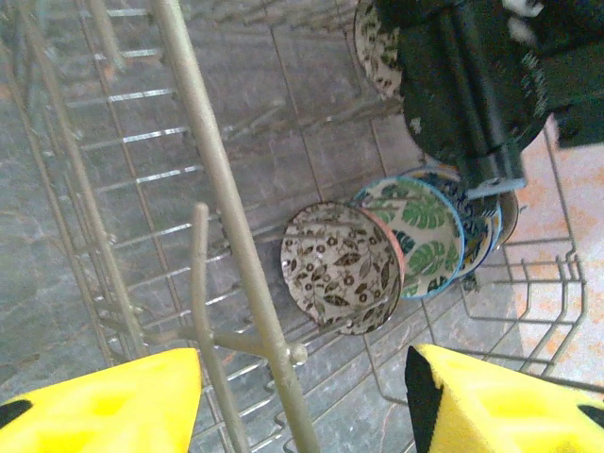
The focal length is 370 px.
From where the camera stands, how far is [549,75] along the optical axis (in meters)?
0.143

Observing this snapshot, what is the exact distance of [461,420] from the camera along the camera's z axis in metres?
0.062

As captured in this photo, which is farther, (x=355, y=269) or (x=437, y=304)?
(x=437, y=304)

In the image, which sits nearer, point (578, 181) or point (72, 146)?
point (72, 146)

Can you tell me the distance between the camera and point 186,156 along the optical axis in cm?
32.7

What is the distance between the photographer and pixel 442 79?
15.2cm

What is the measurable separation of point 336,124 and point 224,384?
0.387 metres

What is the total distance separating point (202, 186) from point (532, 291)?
0.660 metres

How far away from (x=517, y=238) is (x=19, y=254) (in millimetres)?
776

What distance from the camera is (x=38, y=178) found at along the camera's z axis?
25.7 centimetres

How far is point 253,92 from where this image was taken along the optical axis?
382 millimetres

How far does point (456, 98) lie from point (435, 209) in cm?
22.9

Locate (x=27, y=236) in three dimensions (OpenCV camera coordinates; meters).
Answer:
(-0.183, 0.006, 0.249)

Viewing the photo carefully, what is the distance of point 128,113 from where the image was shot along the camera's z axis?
302 mm

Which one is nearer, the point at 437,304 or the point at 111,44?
the point at 111,44

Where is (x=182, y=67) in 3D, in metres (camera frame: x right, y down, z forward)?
(-0.023, -0.031, 0.073)

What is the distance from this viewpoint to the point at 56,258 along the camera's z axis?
10.12 inches

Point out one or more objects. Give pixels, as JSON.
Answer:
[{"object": "grey wire dish rack", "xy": [215, 170]}]
